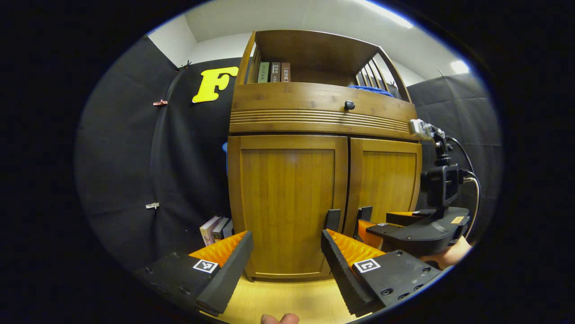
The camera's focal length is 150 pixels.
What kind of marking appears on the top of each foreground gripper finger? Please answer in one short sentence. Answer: Each finger bears a square black-and-white fiducial-style marker.
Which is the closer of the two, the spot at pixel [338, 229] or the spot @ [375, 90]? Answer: Going with the spot at pixel [338, 229].
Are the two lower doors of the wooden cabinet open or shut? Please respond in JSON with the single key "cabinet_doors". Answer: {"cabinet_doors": "shut"}
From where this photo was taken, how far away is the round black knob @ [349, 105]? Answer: Around 11.4 inches.
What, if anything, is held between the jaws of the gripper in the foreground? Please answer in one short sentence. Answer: The gripper in the foreground is not holding anything between its jaws.
